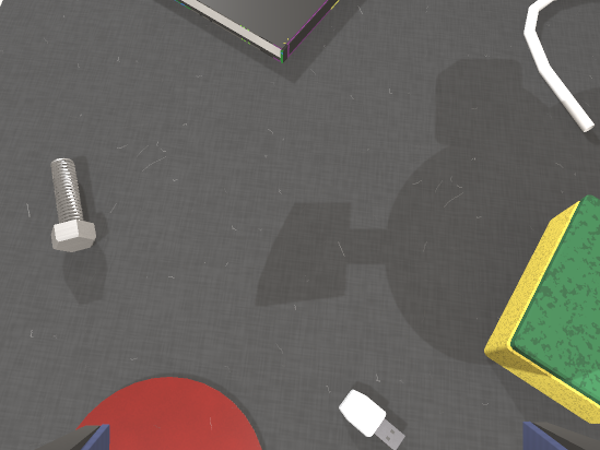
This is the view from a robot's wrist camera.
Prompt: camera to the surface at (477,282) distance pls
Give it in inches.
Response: 9.7

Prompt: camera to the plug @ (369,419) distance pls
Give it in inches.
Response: 8.2

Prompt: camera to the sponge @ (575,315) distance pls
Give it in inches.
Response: 8.2

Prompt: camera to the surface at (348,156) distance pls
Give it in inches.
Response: 10.6

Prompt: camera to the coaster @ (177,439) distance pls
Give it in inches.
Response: 8.1

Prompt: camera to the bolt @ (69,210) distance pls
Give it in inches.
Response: 9.1

